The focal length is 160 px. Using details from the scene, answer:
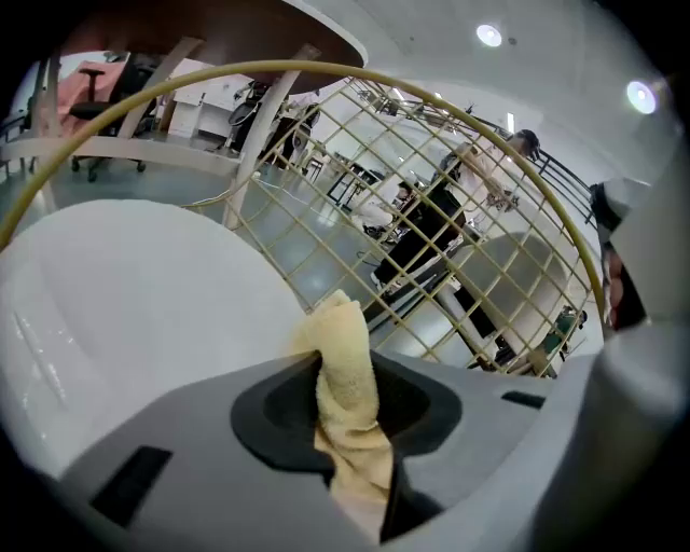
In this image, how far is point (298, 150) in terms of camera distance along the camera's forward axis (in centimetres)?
287.1

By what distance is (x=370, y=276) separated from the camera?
1.405m

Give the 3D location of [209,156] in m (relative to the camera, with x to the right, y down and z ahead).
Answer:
(-0.358, -0.309, 0.304)

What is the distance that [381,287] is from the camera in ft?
4.222

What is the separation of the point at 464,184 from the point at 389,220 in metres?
1.408

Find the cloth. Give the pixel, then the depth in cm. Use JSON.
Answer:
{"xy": [347, 395], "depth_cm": 8.5}

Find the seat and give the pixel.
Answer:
(129, 307)

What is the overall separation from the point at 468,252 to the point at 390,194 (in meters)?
1.750

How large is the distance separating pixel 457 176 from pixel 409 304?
89.6 cm

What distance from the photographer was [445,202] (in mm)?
901

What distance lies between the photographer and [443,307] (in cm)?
61.1

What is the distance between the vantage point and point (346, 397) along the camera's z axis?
0.278 feet

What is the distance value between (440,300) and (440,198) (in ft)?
2.322

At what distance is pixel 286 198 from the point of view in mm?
1602

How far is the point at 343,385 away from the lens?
86 mm

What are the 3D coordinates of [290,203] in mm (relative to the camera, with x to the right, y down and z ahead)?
(-555, -724, 1581)
